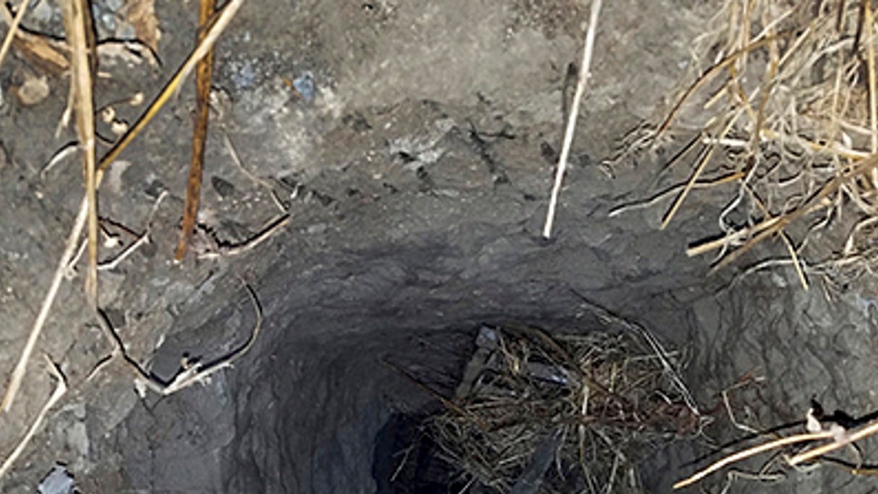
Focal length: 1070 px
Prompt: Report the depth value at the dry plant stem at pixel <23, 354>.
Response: About 706 millimetres

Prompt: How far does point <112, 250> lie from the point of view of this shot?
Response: About 793 millimetres

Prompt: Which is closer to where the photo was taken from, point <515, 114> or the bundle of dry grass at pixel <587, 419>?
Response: Point <515, 114>

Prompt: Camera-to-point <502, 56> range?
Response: About 802 millimetres

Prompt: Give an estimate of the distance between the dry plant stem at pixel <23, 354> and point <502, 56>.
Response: About 404 millimetres

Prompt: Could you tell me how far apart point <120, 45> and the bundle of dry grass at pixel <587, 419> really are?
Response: About 863 millimetres

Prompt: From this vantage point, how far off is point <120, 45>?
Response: About 730 millimetres

